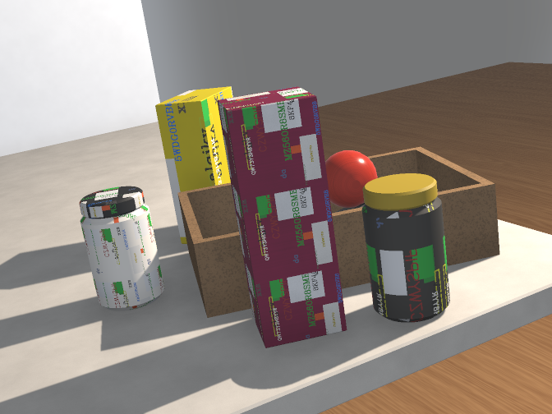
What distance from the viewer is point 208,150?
0.916m

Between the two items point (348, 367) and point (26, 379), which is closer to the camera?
point (348, 367)

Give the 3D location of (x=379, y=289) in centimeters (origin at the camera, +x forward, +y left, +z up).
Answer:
(67.4, -8.9, -7.1)

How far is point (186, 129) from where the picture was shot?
0.916 metres

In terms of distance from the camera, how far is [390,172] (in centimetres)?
94.7

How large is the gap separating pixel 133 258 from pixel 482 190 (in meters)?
0.350

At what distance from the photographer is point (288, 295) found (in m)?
0.656

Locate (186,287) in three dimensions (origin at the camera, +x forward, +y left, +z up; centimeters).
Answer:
(82.8, 9.4, -8.5)

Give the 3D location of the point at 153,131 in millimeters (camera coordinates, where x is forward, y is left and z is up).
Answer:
(1770, 277, 169)

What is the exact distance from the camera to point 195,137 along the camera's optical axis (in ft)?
3.004

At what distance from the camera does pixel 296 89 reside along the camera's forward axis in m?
0.665

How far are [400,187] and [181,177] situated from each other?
0.360 m

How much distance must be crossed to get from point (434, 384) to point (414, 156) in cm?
113.4

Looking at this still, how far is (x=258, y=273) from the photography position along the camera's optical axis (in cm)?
64.6

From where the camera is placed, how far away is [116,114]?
1.848 m

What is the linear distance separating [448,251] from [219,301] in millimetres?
232

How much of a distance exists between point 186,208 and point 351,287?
203 mm

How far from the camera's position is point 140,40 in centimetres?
184.1

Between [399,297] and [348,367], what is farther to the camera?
[399,297]

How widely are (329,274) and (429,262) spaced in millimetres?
84
